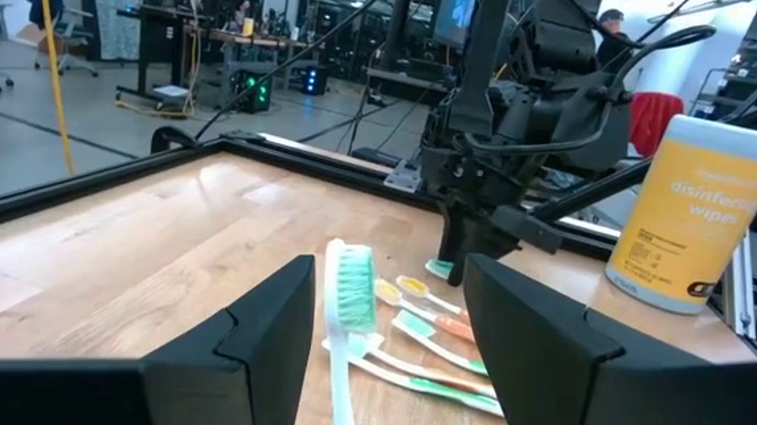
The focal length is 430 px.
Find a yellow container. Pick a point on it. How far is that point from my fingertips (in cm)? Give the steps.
Where the fingertips would meet: at (387, 268), depth ~ 11.0 cm
Yellow container: at (687, 209), depth ~ 46.0 cm
Forward = object depth - fingertip depth = 46.0 - 11.0 = 35.0 cm
Right of the fingertips ~ 35.9 cm
Down from the fingertips ~ -0.2 cm
Straight-line distance = sqrt(forward**2 + right**2 + down**2) = sqrt(35.0**2 + 35.9**2 + (-0.2)**2) = 50.1 cm
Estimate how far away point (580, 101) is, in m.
0.358
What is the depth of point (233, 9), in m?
4.978
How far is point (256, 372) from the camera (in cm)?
6.1
